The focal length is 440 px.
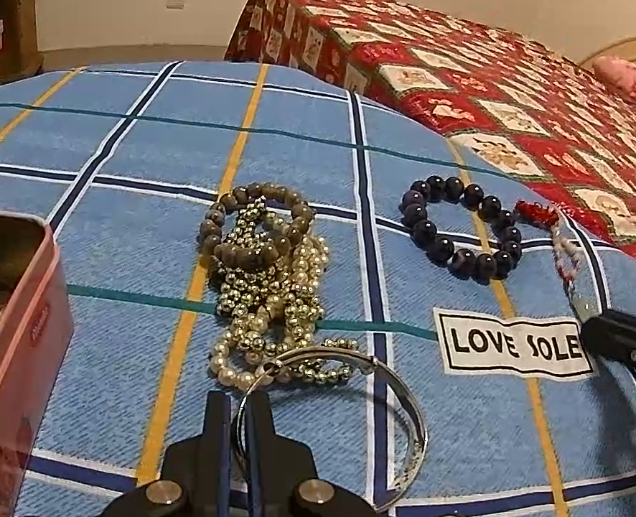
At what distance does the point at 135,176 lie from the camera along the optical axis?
0.751 feet

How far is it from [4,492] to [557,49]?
324.6 centimetres

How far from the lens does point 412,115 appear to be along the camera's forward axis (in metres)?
0.498

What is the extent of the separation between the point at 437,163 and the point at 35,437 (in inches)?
11.64

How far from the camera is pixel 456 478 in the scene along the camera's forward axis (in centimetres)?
14.4

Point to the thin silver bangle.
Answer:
(400, 428)

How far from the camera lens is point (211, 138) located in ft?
0.891

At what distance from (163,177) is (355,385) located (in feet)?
0.505

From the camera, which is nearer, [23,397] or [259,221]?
[23,397]

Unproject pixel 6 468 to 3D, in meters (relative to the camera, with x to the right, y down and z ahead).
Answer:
(-0.086, 0.060, 0.092)

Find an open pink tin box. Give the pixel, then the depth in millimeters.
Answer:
(12, 342), 100 millimeters

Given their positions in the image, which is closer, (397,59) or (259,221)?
(259,221)

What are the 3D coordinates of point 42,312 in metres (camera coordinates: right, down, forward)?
(-0.086, 0.016, 0.119)

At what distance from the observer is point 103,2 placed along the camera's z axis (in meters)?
1.646

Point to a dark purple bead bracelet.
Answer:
(461, 227)

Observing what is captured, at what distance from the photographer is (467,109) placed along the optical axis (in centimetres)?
48.8

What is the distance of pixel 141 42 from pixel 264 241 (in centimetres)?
212.9

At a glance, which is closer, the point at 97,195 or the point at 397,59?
the point at 97,195

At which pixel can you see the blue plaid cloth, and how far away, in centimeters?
(113, 255), 18.4 centimeters

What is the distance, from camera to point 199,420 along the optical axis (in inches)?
5.48

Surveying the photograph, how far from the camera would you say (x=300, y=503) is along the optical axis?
73 millimetres
